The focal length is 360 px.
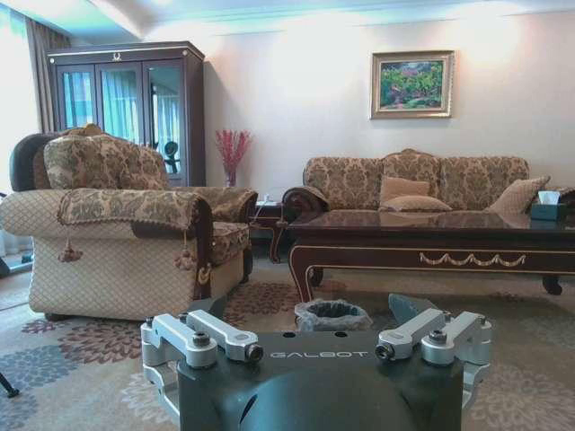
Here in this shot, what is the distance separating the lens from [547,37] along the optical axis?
129.50 inches

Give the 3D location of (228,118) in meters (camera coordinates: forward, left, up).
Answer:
(3.782, 0.646, 1.096)

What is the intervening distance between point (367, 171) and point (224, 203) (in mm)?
1596

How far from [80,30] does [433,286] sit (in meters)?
4.16

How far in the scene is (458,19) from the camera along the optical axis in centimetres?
338.4

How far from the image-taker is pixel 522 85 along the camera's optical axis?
3.35 meters

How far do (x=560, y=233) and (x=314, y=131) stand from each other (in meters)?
2.55

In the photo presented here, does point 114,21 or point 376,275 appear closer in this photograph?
point 376,275

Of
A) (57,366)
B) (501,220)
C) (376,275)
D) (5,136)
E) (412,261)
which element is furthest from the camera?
(5,136)

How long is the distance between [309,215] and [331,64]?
6.786 ft

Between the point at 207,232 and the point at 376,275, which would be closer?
the point at 207,232

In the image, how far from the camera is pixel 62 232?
152.9cm

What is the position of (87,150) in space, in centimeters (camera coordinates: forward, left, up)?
(175.0, 100.2, 34.9)

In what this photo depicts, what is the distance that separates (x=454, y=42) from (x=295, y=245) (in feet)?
9.78

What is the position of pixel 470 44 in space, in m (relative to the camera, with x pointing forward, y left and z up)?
(3.387, -1.748, 1.701)

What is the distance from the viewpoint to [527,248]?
1537 mm

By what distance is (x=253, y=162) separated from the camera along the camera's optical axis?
149.02 inches

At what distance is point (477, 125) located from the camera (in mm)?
3432

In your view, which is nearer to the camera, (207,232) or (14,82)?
(207,232)

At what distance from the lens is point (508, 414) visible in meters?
1.06

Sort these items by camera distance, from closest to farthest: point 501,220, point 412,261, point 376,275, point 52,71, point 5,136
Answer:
point 412,261 → point 501,220 → point 376,275 → point 5,136 → point 52,71

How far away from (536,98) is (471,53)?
75.0 centimetres

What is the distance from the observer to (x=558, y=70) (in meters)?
3.29
